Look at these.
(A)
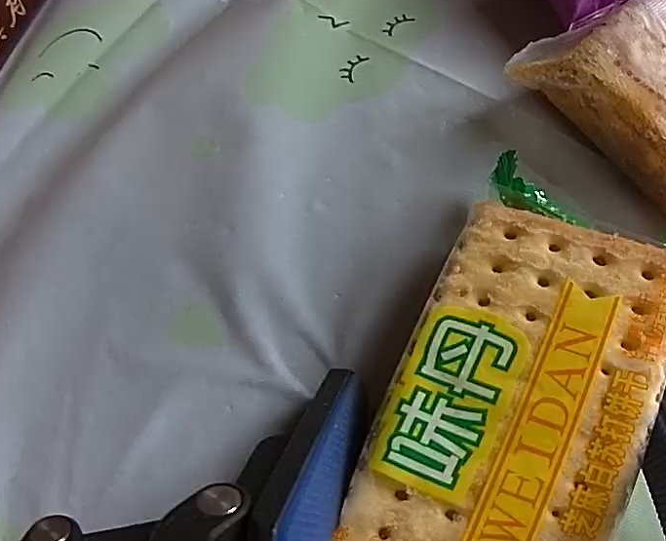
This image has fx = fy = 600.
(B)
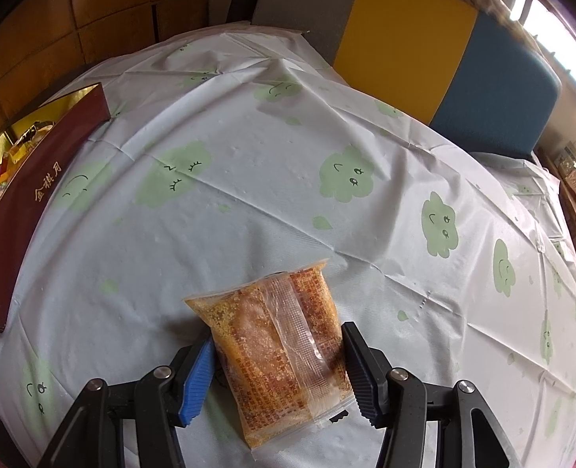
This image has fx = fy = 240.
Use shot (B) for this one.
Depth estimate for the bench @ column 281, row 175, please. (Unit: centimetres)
17.2
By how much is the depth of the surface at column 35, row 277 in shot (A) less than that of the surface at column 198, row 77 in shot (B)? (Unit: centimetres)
10.6
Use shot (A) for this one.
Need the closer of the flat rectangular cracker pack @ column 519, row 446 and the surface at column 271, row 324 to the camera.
flat rectangular cracker pack @ column 519, row 446
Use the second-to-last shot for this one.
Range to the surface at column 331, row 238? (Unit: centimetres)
13.9
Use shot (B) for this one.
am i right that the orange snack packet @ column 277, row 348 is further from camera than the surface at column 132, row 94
No.
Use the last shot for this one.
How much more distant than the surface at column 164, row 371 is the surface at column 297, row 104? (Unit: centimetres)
15.9
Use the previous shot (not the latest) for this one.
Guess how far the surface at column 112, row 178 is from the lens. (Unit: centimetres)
15.7
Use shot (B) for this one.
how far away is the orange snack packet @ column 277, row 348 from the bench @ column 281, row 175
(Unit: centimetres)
12.0
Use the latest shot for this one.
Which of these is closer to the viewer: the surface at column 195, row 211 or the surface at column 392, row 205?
surface at column 195, row 211
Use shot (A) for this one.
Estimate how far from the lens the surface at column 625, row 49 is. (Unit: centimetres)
12.6
